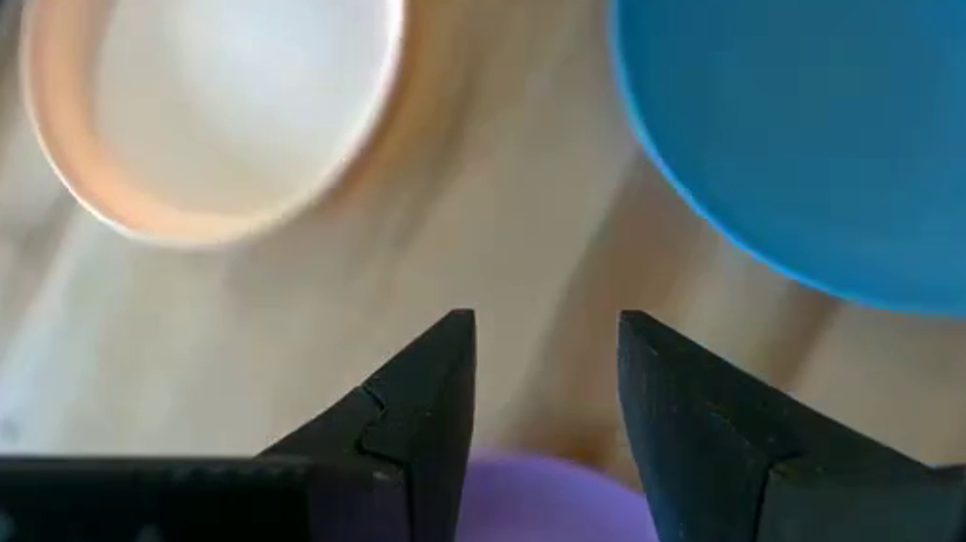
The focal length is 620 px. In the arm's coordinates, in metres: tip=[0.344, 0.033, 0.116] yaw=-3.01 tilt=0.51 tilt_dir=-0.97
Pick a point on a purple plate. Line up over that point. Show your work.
Purple plate: pixel (552, 514)
Spot straight below the gripper: (610, 316)
Gap right in the picture ≈ -0.023 m
Gap up in the picture ≈ -0.072 m
Picture right, in the arm's axes = (cos(yaw), sin(yaw)) = (cos(-3.01), sin(-3.01)) = (-0.991, -0.131)
Picture up, in the arm's axes = (-sin(yaw), cos(yaw)) = (0.131, -0.991)
Move = gap right × picture right + gap up × picture up = -0.023 × (-0.991, -0.131) + (-0.072) × (0.131, -0.991) = (0.013, 0.074) m
Goal = tip + move = (0.344, 0.033) + (0.013, 0.074) = (0.357, 0.107) m
Distance to move = √(0.013² + 0.074²) = 0.075 m
Lined up before moving (within 0.02 m)? 0.075 ≥ 0.02, so no
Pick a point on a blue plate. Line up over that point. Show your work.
Blue plate: pixel (860, 19)
Spot straight below the gripper: (610, 316)
Gap right in the picture ≈ 0.088 m
Gap up in the picture ≈ 0.102 m
Picture right, in the arm's axes = (cos(yaw), sin(yaw)) = (cos(-3.01), sin(-3.01)) = (-0.991, -0.131)
Picture up, in the arm's axes = (-sin(yaw), cos(yaw)) = (0.131, -0.991)
Move = gap right × picture right + gap up × picture up = 0.088 × (-0.991, -0.131) + 0.102 × (0.131, -0.991) = (-0.074, -0.113) m
Goal = tip + move = (0.344, 0.033) + (-0.074, -0.113) = (0.270, -0.080) m
Distance to move = √((-0.074)² + (-0.113)²) = 0.135 m
Lined up before moving (within 0.02 m)? 0.135 ≥ 0.02, so no
